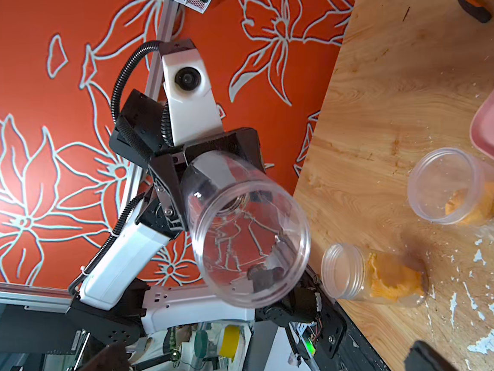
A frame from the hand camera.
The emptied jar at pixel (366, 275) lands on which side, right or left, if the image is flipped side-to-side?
left

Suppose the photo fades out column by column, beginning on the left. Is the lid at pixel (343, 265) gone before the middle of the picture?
no

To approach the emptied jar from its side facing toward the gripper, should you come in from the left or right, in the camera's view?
left

